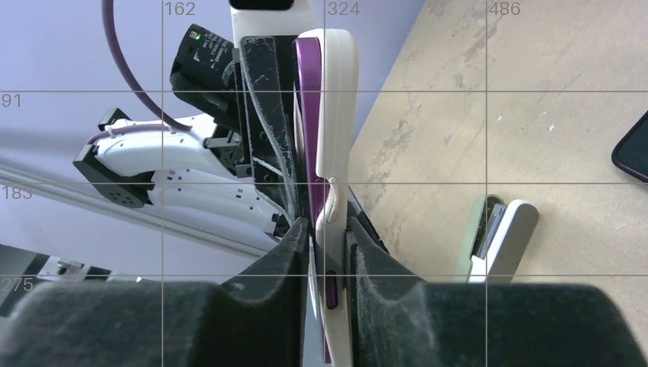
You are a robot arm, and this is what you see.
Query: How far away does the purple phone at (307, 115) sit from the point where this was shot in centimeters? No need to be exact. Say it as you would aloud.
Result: Eleven centimetres
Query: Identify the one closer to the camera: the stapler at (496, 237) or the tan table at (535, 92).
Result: The stapler
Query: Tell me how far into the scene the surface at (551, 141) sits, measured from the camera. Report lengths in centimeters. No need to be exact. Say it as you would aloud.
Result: Thirty centimetres
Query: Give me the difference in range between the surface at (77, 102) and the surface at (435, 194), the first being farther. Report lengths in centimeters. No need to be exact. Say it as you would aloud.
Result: Twenty-six centimetres
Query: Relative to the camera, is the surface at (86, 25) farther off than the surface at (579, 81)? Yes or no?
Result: Yes
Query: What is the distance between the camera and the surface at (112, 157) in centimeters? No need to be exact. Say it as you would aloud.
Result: Forty-one centimetres
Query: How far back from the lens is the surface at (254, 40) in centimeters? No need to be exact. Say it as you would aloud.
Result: Twenty centimetres
